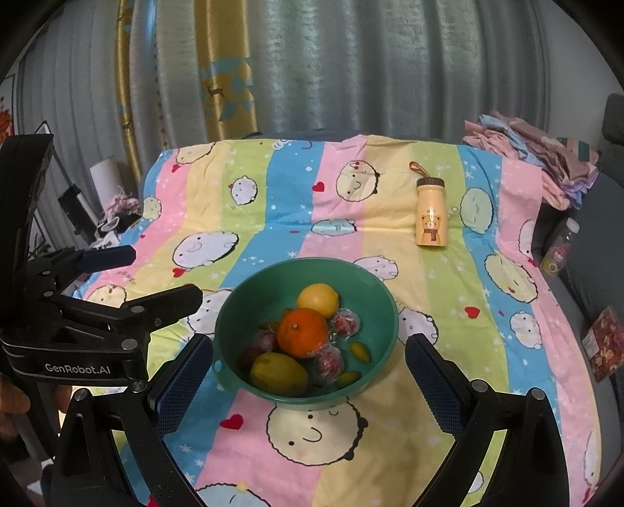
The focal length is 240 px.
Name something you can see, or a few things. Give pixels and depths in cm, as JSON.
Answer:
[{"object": "lemon", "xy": [318, 299], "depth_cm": 31.9}, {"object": "green bowl", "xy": [374, 296], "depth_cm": 29.7}, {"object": "small yellow bear bottle", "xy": [430, 213], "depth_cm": 42.3}, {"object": "striped cartoon blanket", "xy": [351, 449], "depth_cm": 19.6}, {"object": "yellow-green mango-looking fruit", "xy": [278, 373], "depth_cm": 23.0}, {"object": "orange", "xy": [302, 332], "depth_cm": 27.0}]

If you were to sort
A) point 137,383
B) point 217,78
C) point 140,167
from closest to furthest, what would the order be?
point 137,383 → point 217,78 → point 140,167

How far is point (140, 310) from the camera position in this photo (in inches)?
3.65

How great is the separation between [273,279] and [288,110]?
2.503ft

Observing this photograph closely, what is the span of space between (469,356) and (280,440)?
26.7 cm

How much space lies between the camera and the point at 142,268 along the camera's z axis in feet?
1.56

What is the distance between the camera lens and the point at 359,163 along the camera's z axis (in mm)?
477

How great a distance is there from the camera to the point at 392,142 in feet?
1.51

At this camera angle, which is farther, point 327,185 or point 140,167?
point 140,167

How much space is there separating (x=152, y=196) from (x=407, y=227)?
0.73m

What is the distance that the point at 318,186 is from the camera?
51.8 centimetres

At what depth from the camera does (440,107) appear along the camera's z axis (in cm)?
72.0

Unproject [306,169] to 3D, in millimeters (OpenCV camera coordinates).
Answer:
(-8, -224, 524)

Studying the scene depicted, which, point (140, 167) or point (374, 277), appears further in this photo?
point (140, 167)

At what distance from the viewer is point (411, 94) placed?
0.70 m

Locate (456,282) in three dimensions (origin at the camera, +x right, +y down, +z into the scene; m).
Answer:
(0.262, 0.027, 0.375)

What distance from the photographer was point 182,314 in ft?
0.40

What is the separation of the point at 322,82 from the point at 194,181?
0.61m
